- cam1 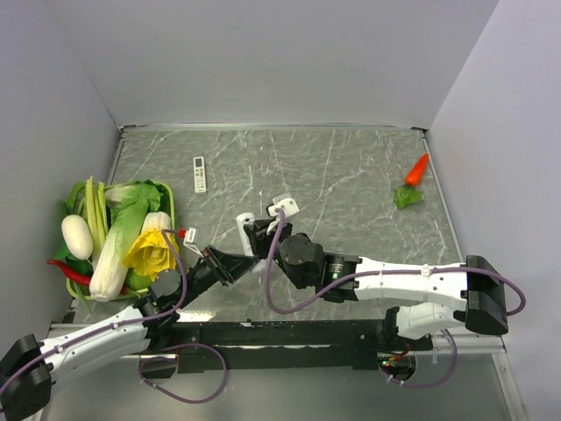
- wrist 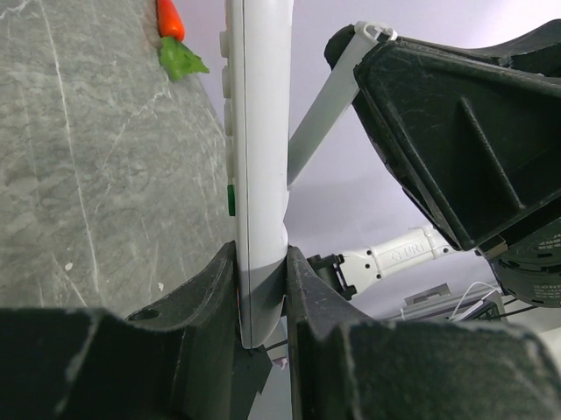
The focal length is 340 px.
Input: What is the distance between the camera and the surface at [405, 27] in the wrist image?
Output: 66.7 cm
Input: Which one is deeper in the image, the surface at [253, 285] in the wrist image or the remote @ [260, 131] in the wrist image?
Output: The surface at [253, 285] in the wrist image
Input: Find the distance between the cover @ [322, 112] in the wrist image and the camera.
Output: 11.6 cm
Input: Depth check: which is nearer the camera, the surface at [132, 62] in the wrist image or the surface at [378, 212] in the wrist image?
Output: The surface at [132, 62] in the wrist image
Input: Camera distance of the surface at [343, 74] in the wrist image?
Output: 11.2 cm
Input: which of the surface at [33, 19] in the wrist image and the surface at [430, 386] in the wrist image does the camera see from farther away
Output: The surface at [33, 19] in the wrist image
